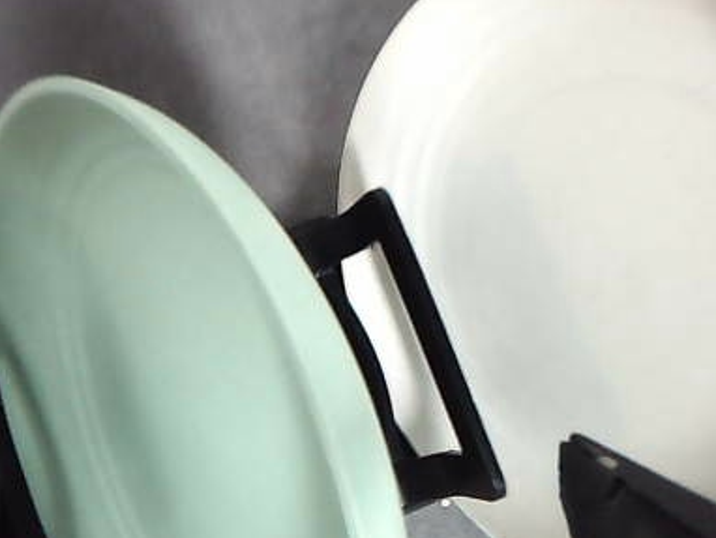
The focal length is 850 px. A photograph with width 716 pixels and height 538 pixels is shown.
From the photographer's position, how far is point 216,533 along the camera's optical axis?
0.241 m

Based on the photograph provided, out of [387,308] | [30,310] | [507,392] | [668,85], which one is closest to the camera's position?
[668,85]

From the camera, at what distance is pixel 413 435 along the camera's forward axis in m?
0.324

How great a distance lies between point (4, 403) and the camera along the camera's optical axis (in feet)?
0.906

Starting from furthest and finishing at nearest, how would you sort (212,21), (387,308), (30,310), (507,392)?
(212,21)
(387,308)
(507,392)
(30,310)

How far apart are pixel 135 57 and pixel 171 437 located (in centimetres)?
18.6

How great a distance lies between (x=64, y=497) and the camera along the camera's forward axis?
274mm

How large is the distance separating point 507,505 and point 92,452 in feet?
0.484

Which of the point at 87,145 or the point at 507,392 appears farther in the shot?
the point at 507,392

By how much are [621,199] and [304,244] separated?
112mm

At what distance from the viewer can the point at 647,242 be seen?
10.42 inches

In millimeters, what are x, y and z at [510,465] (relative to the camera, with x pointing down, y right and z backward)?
(71, 55, -312)

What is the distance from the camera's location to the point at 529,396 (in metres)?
0.307

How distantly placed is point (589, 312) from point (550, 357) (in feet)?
0.078

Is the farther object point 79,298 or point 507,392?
point 507,392

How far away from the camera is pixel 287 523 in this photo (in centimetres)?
21.5

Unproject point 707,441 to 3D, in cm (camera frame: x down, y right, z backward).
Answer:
(5.0, 10.0, -25.5)

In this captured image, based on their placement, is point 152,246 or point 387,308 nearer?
point 152,246

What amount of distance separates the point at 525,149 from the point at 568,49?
0.119ft

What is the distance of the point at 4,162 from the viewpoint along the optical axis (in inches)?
9.42

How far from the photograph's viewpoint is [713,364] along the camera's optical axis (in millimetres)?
253

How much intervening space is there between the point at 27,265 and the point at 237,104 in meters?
0.138

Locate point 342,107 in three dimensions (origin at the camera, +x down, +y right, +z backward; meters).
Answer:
(-0.071, -0.007, -0.378)
